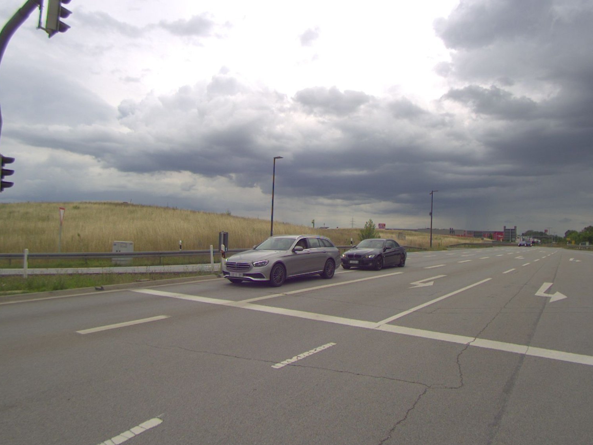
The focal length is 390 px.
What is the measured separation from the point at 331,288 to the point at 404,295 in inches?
74.4

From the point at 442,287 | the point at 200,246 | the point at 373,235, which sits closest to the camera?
the point at 442,287

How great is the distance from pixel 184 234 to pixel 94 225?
8.61 meters

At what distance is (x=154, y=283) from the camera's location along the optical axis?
11001 mm

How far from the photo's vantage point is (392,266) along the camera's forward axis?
1722 cm

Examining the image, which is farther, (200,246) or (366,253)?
(200,246)

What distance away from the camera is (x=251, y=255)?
11.1 meters

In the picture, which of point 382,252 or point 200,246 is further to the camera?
point 200,246

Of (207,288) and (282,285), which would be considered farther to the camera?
(282,285)

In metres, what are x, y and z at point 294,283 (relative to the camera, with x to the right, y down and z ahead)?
(-0.08, 1.67, 11.01)

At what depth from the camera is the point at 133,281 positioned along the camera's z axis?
36.1 ft

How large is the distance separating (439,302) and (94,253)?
18.7 m

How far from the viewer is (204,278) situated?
12150 mm

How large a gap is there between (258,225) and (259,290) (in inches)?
1039

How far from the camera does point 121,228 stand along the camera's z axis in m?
28.6

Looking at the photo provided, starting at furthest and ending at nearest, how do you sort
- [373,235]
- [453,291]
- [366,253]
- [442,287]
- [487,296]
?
[373,235], [366,253], [442,287], [453,291], [487,296]

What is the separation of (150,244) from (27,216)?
22341 mm

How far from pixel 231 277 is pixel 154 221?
972 inches

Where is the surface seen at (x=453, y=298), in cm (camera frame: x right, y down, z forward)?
(364, 169, 930)

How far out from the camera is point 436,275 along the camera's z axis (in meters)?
13.8

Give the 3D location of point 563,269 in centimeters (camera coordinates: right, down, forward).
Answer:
(1127, 192, 1730)

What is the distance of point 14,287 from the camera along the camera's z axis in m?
9.71

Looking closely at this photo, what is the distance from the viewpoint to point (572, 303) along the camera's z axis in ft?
29.5
